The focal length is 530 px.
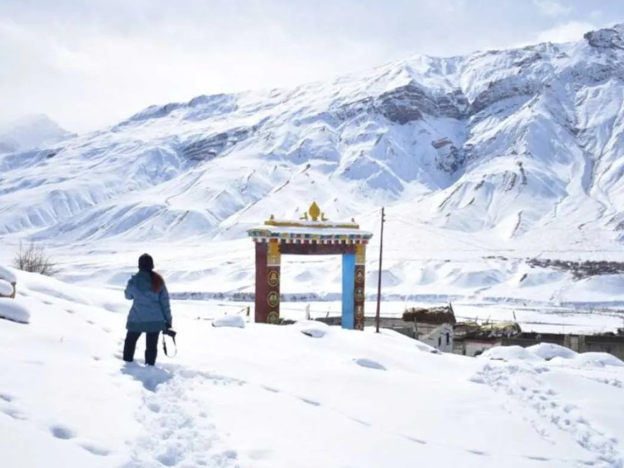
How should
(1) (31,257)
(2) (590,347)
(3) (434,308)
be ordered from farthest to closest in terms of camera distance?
(1) (31,257) → (3) (434,308) → (2) (590,347)

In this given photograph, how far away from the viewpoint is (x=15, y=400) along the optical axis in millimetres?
4484

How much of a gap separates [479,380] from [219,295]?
185ft

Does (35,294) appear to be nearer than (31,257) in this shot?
Yes

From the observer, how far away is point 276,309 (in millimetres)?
20194

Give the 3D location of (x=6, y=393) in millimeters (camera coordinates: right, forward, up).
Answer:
(-2730, 4561, -1433)

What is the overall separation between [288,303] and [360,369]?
169 ft

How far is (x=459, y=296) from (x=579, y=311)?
43.8 feet

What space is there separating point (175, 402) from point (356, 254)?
52.9 feet

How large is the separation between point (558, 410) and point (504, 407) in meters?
0.86

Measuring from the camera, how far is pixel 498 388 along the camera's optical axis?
904 cm

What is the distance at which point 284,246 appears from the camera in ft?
66.9

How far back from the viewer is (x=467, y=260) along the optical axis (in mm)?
80877

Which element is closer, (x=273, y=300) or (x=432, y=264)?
(x=273, y=300)

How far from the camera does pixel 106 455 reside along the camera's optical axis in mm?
3963

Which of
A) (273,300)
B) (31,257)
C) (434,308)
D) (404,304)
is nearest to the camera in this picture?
(273,300)

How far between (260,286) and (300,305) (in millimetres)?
38931

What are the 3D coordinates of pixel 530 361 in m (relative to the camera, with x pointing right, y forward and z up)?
(5.93, 14.60, -3.49)

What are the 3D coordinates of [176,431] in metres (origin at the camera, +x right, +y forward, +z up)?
(-1.24, 4.74, -1.82)

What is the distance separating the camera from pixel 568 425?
23.9 ft

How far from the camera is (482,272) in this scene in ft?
242

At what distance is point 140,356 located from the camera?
773 cm

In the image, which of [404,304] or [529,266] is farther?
[529,266]
